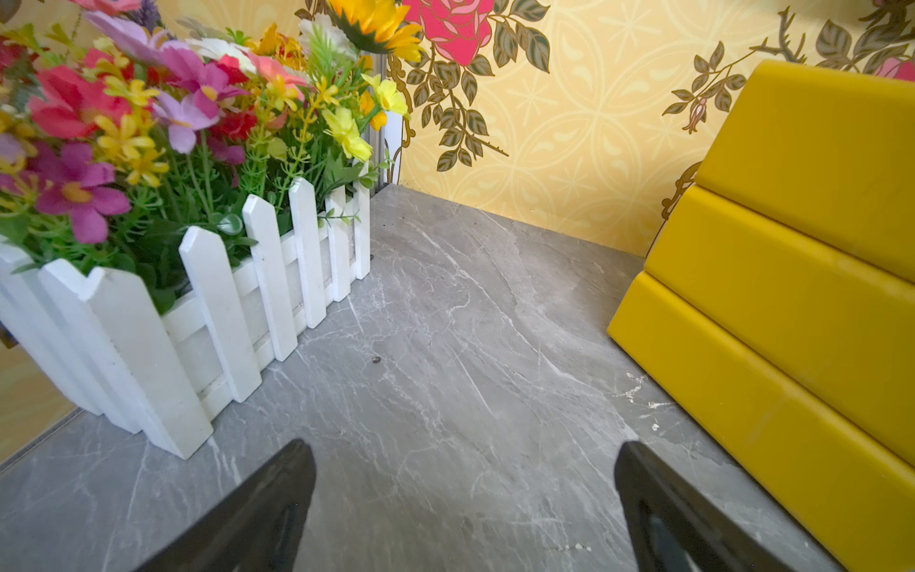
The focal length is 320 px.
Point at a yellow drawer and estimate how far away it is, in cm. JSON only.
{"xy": [830, 473], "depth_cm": 19.0}
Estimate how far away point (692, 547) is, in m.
0.06
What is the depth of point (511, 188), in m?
0.51
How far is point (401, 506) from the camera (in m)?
0.18
